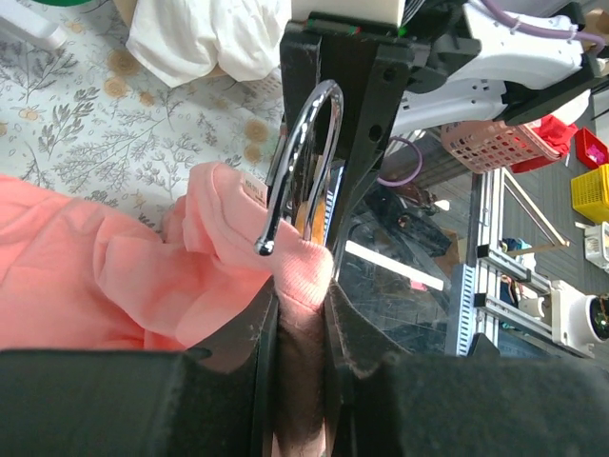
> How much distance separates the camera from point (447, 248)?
The distance between the lens and point (447, 248) is 77.7 cm.
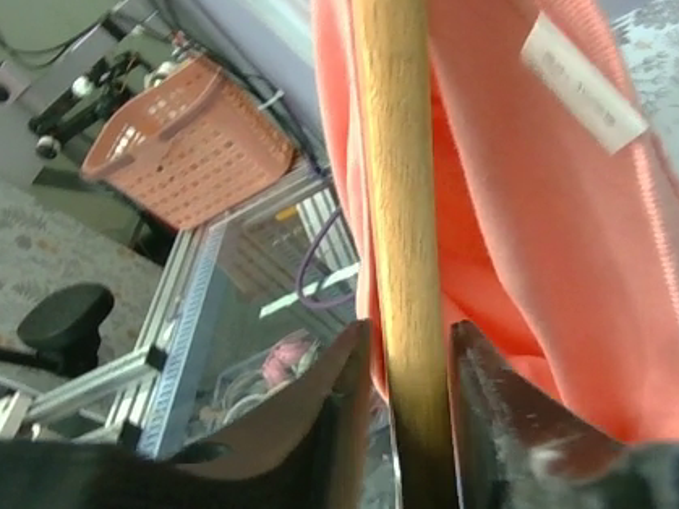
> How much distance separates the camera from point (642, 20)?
The distance between the lens and point (642, 20) is 65.6 cm.
